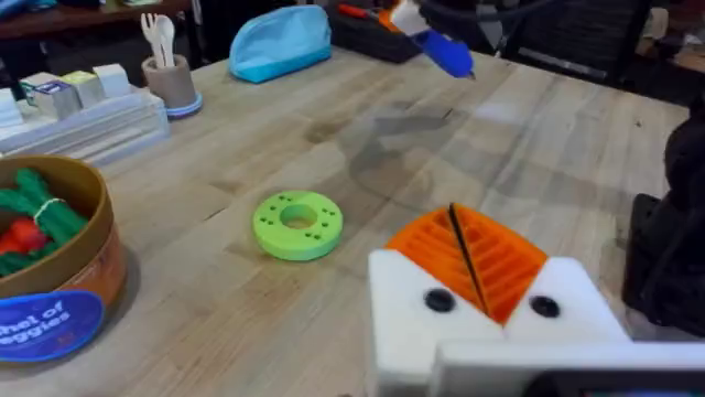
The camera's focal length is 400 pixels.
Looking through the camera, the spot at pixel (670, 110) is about 72.7 cm away.
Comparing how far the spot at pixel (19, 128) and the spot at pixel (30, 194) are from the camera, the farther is the spot at pixel (19, 128).
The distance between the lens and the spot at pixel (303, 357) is 30.4 cm.
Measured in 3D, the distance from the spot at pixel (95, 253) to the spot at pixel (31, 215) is 6.9 cm.
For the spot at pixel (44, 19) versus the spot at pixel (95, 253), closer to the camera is the spot at pixel (95, 253).
